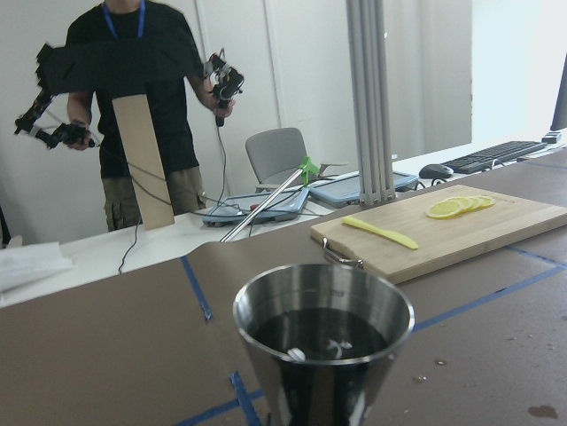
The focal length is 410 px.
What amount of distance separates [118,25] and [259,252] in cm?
115.6

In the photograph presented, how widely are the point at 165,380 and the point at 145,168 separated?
3.065ft

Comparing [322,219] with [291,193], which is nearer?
[322,219]

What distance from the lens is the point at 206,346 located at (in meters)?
0.450

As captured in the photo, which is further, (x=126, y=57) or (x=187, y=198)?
(x=187, y=198)

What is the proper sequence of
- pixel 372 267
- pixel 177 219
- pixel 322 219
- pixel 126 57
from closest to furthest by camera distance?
pixel 372 267 < pixel 322 219 < pixel 126 57 < pixel 177 219

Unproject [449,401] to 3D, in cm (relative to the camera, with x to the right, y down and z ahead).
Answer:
(13.1, 14.7, 32.5)

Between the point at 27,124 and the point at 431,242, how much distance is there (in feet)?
4.023

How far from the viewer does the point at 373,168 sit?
79.7 cm

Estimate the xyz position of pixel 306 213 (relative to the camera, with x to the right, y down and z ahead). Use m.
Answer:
(0.064, -0.006, 1.184)

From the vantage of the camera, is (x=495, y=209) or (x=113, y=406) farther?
(x=495, y=209)

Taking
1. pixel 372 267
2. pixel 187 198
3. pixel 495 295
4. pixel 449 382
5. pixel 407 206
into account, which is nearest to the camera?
pixel 449 382

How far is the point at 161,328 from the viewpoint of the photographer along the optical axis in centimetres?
50.1

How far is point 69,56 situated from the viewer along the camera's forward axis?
1121 millimetres

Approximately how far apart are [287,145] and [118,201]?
45.50 inches

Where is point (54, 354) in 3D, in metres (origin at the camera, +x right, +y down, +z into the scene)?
(-0.270, 0.163, 0.482)

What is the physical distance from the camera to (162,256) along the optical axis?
1.047 meters

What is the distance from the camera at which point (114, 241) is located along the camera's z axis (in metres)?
1.224

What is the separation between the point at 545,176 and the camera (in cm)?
83.3

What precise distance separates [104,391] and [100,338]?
11.0 cm

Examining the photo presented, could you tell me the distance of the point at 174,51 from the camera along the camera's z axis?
1.219 meters

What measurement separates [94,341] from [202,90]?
3.639 ft

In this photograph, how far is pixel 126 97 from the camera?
117.8 centimetres
